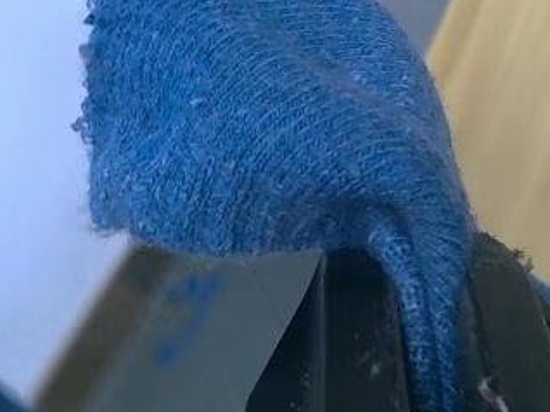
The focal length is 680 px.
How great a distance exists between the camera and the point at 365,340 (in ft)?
0.214

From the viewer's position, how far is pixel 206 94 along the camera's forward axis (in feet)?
0.265

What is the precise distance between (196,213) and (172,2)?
31 mm

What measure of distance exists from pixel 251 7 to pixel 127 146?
2.6 centimetres

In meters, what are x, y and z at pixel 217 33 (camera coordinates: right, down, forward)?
(-0.007, -0.022, 0.086)

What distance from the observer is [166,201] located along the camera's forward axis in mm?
78

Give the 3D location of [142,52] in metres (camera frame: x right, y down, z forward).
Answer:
(-0.017, -0.019, 0.087)

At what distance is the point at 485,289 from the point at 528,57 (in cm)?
25.8

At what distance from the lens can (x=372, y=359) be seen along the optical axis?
6.4 cm

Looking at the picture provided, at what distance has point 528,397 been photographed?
6.0cm

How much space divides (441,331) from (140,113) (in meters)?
0.044

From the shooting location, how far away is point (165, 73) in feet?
0.279

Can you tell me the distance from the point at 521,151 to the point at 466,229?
0.218 metres

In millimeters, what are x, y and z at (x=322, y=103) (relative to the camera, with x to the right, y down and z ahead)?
(5, -12, 78)

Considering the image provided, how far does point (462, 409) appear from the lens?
0.207ft

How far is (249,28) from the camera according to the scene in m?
0.088

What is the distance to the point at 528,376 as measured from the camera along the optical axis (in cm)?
6.1
